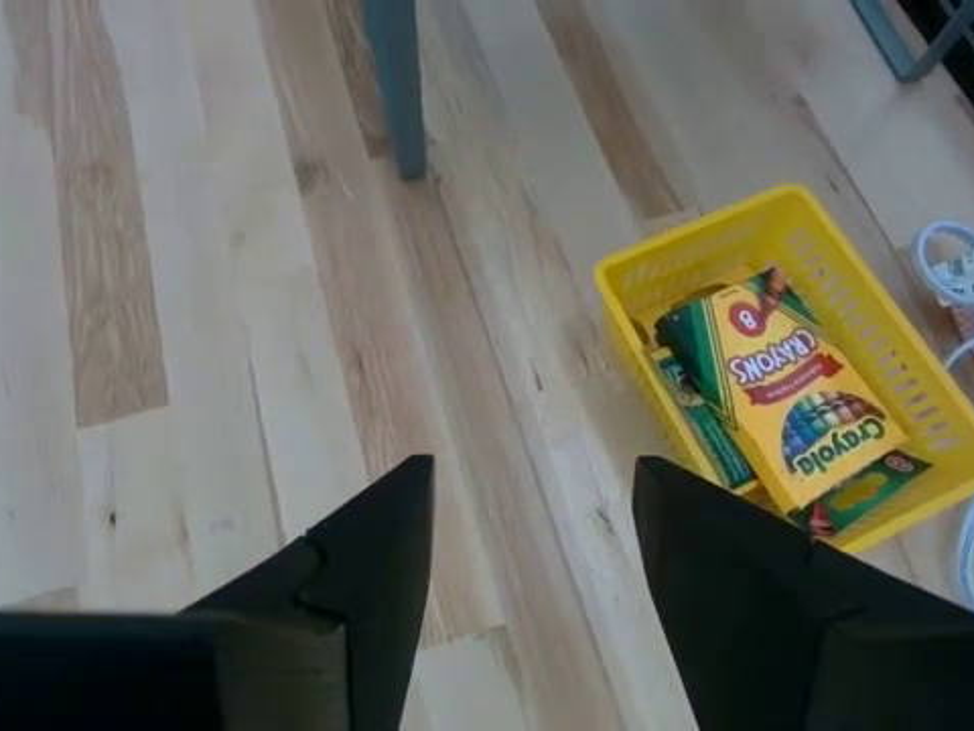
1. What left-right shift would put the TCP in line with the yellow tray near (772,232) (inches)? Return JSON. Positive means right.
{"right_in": 5.4}
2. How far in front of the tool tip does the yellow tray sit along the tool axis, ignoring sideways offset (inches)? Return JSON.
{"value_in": 9.1}
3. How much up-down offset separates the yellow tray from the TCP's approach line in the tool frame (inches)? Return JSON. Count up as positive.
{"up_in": 0.2}
